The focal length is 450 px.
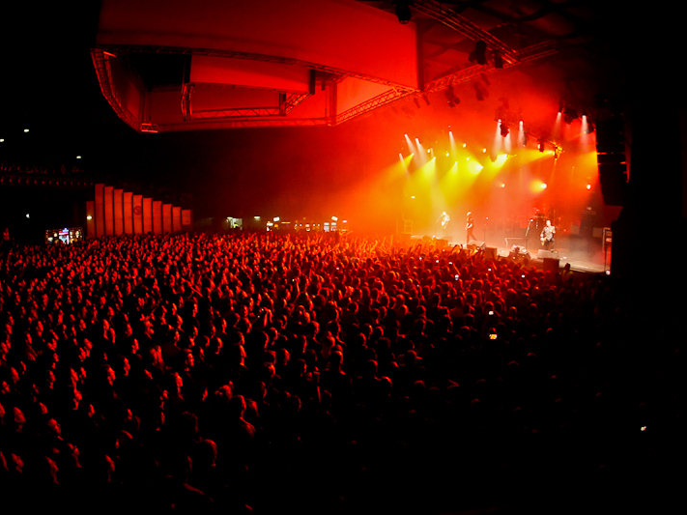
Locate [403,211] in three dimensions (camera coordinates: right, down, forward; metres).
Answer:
(2.87, -2.22, 21.31)

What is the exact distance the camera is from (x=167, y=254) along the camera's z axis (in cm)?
1009

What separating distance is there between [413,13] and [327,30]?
6.32 ft

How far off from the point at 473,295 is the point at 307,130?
15.9m

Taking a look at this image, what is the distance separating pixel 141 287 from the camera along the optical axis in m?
6.54

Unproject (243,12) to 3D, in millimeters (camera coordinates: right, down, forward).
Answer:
(-1506, -3714, 6755)

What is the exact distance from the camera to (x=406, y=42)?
8.04 meters

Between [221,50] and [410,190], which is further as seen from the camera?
[410,190]

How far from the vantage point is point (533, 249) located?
16213mm

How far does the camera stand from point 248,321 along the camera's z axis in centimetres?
503

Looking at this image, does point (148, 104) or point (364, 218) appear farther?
point (364, 218)

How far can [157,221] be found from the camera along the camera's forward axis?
821 inches

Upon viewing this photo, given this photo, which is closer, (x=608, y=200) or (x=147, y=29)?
(x=147, y=29)

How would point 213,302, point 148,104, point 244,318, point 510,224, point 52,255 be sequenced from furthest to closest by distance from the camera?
point 510,224
point 148,104
point 52,255
point 213,302
point 244,318

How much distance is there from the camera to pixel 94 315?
16.8 ft

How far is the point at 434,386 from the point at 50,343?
3396mm

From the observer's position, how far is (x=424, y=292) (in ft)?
23.0

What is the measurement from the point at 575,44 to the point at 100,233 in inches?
761

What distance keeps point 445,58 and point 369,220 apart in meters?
11.3

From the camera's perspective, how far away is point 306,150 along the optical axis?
21531 millimetres

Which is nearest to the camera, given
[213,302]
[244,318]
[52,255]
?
[244,318]

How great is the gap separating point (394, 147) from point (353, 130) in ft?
6.76

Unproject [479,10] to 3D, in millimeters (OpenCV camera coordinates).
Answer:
(2228, -4042, 7265)
